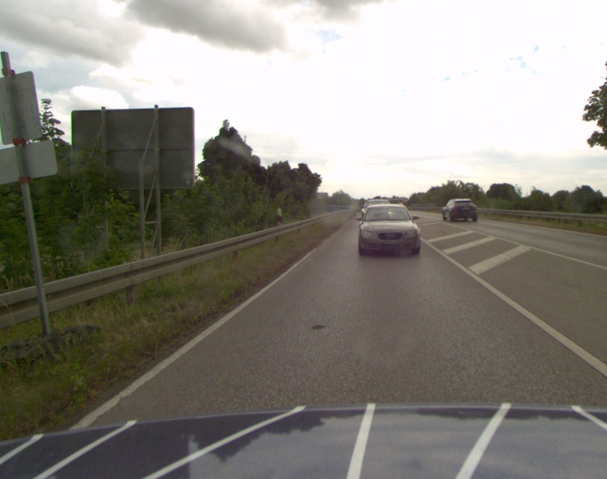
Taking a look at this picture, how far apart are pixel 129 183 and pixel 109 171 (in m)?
0.59

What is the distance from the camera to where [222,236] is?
14.4 m

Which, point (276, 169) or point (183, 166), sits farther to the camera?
point (276, 169)

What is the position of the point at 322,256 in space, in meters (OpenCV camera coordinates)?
(0.57, 0.52, 12.25)

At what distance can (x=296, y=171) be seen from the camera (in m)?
50.6

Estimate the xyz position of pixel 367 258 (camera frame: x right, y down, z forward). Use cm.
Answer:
(180, 55, 1121)

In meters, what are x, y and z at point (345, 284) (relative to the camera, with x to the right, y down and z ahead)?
(0.83, 0.90, 7.97)

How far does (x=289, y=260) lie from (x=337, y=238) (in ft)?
24.1

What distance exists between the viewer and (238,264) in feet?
32.0

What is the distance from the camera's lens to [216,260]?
8455 mm

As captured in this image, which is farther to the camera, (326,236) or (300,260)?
(326,236)

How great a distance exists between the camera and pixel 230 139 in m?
28.0

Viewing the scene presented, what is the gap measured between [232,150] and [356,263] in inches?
766

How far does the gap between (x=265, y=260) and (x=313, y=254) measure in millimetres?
2373

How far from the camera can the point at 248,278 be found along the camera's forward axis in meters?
8.26

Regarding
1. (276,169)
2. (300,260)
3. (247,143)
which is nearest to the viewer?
(300,260)

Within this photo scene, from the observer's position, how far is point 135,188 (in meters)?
7.99

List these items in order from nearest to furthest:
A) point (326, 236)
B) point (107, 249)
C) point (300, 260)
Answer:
point (107, 249), point (300, 260), point (326, 236)

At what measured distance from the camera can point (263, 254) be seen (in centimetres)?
1176

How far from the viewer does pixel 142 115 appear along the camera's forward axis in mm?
7732

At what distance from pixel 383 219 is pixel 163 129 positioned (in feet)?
26.8

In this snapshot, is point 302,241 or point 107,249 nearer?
point 107,249

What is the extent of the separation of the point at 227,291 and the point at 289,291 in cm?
121
